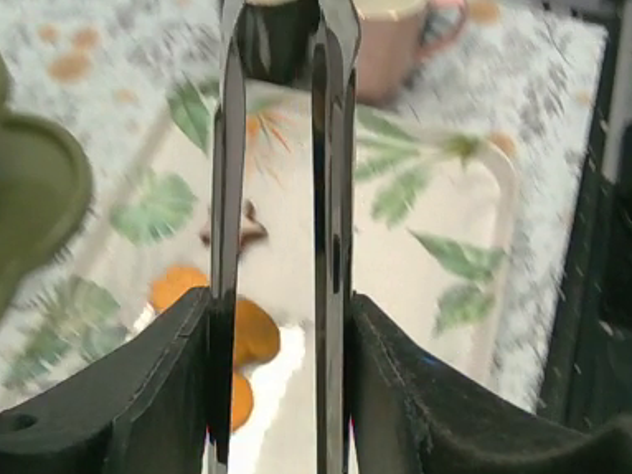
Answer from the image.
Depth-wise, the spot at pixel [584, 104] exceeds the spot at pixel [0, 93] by 20.6 centimeters.
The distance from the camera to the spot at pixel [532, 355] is 46.8 centimeters.
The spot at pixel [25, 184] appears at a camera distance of 52.3 centimeters.
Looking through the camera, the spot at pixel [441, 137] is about 55.8 centimeters away.
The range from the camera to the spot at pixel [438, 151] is 55.6 centimeters.
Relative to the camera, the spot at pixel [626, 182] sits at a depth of 52.3 centimeters.
